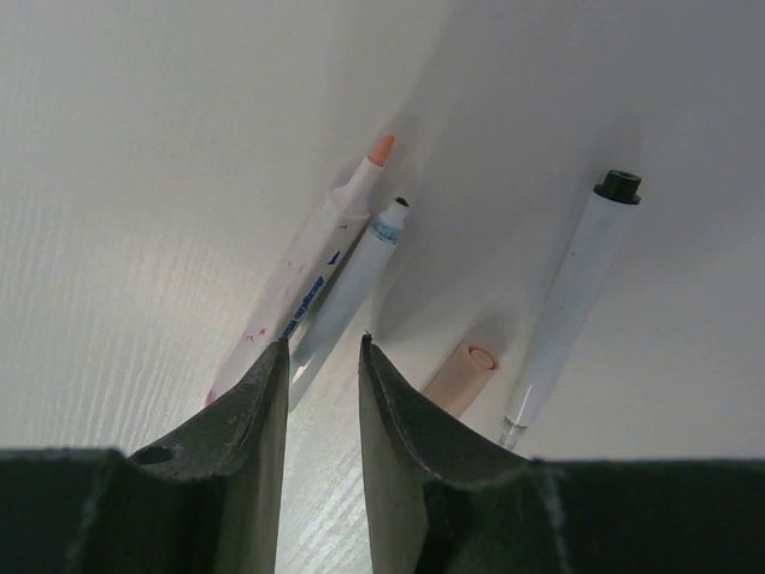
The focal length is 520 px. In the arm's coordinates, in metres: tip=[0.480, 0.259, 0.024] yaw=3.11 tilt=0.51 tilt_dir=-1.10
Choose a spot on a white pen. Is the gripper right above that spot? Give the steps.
White pen: at (327, 235)
Going straight down, the gripper lands at: (328, 340)
Error right in the picture ≈ 0.001 m
Error up in the picture ≈ 0.033 m
Picture right, in the arm's axes = (cos(yaw), sin(yaw)) = (cos(3.11), sin(3.11)) = (-1.000, 0.032)
Picture up, in the arm's axes = (-sin(yaw), cos(yaw)) = (-0.032, -1.000)
Move = error right · picture right + error up · picture up = 0.001 · (-1.000, 0.032) + 0.033 · (-0.032, -1.000) = (-0.002, -0.033) m
New position = tip + move = (0.480, 0.259) + (-0.002, -0.033) = (0.478, 0.226) m
Distance to move = √((-0.002)² + (-0.033)²) = 0.033 m
Lined up (within 0.02 m)? 0.033 ≥ 0.02, so no
